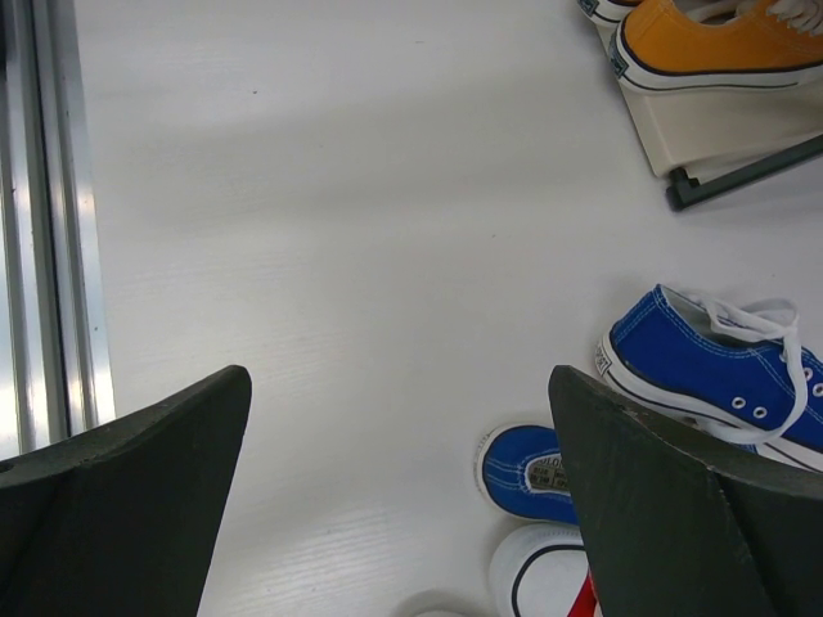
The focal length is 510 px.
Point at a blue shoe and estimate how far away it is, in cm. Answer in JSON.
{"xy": [518, 465], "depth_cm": 30.6}
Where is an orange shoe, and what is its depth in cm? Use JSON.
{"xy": [666, 50], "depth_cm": 38.5}
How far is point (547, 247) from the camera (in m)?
0.416
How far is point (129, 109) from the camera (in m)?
0.389
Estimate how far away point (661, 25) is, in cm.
37.0
